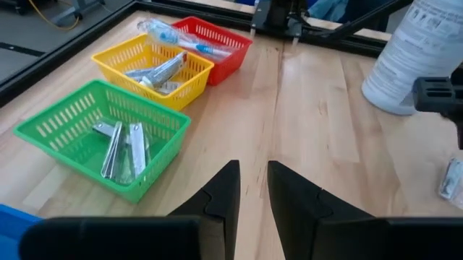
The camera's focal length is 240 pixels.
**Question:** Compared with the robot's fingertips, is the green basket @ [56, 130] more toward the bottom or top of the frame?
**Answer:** top

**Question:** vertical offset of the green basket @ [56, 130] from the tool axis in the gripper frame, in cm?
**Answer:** down 3.7

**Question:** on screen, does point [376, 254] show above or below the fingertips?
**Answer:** below

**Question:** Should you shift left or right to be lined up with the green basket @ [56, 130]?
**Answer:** left

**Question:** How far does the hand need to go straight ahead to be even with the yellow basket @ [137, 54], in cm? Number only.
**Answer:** 33.0

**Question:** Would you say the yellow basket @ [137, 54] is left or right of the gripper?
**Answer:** left

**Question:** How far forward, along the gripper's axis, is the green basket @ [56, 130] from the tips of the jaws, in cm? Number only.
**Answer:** 16.5

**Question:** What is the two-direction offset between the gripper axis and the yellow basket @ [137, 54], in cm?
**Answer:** left 17.8, up 4.4

